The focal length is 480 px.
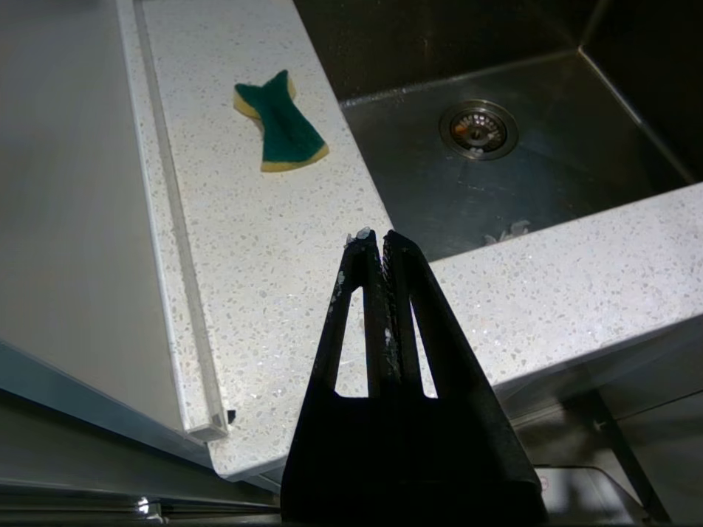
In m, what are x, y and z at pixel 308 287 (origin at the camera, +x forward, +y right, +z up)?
(0.328, -0.030, -0.016)

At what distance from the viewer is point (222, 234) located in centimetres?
34.4

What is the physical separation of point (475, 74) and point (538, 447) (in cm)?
81.7

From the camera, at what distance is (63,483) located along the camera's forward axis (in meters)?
0.190

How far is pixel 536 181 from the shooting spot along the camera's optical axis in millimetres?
692

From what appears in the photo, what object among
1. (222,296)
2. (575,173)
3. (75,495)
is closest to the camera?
(75,495)

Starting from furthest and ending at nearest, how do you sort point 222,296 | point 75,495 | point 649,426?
point 649,426
point 222,296
point 75,495

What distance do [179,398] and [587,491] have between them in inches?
36.28

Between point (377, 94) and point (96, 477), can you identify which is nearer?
point (96, 477)

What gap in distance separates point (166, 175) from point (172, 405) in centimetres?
17.9

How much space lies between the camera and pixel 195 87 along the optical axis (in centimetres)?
40.7

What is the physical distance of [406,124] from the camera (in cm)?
73.2

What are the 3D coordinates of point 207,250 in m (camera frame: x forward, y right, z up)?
(0.338, -0.102, 0.009)

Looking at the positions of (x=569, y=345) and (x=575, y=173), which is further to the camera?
(x=575, y=173)

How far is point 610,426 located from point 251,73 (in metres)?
1.101

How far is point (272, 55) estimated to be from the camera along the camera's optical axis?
0.429m

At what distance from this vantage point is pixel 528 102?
763 millimetres

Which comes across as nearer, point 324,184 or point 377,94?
point 324,184

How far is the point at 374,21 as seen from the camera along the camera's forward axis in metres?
0.645

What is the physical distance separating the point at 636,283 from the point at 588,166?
0.405m

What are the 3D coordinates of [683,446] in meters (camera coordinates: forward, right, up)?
(0.895, 0.616, -0.340)

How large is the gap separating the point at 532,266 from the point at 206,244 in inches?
9.34

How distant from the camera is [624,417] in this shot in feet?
3.398
